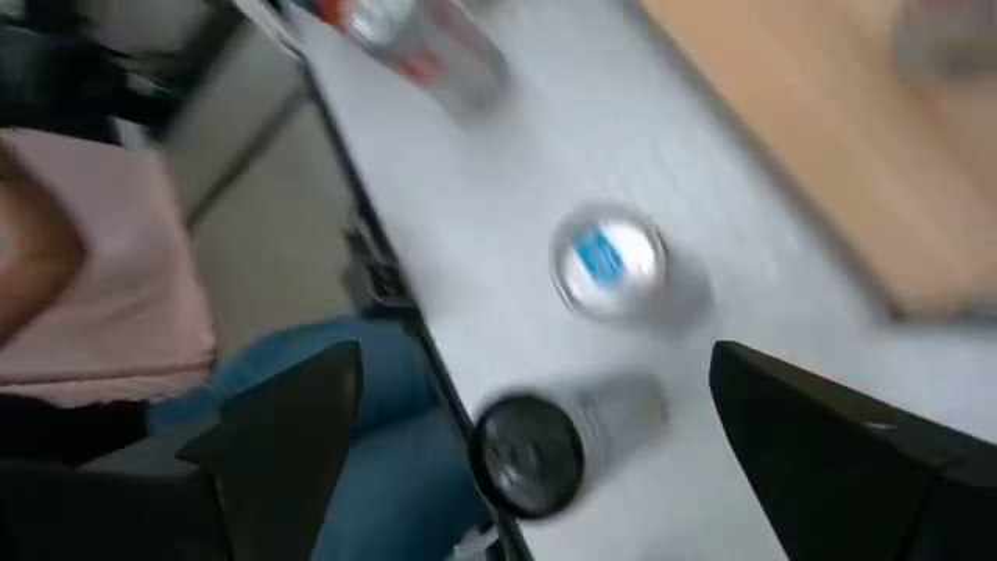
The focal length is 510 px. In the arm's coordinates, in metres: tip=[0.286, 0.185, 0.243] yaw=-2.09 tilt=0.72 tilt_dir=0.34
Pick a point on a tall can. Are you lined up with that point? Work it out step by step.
Tall can: at (421, 36)
Where the gripper would land, going straight down: (734, 339)
Gap right in the picture ≈ -0.167 m
Gap up in the picture ≈ 0.197 m
Picture right, in the arm's axes = (cos(yaw), sin(yaw)) = (cos(-2.09), sin(-2.09)) = (-0.496, -0.868)
Picture up, in the arm's axes = (-sin(yaw), cos(yaw)) = (0.868, -0.496)
Move = gap right × picture right + gap up × picture up = -0.167 × (-0.496, -0.868) + 0.197 × (0.868, -0.496) = (0.254, 0.047) m
Target = tip + move = (0.286, 0.185) + (0.254, 0.047) = (0.540, 0.232) m
Distance to move = √(0.254² + 0.047²) = 0.258 m
Lined up (within 0.02 m)? 0.258 ≥ 0.02, so no
